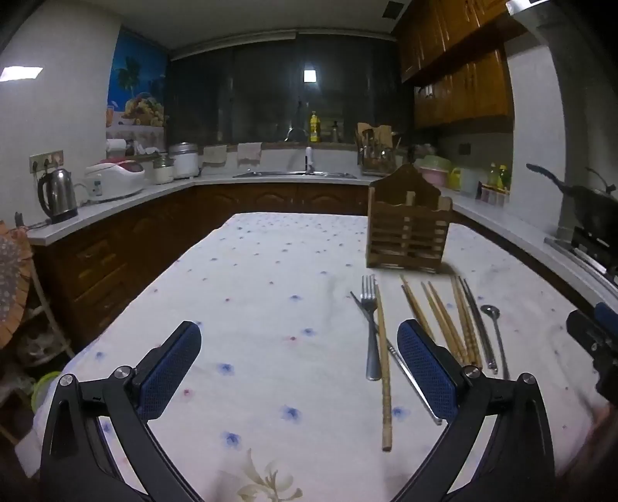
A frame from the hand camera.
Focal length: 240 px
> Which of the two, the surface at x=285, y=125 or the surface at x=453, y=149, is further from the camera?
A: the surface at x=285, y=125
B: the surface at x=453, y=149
A
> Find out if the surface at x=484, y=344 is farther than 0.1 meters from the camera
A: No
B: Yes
B
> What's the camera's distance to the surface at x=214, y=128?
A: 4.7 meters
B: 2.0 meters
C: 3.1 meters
B
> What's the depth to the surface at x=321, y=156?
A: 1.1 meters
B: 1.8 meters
B
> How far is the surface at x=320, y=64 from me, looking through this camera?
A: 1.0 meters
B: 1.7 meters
B
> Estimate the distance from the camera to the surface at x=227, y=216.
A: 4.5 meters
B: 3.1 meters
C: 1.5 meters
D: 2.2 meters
C
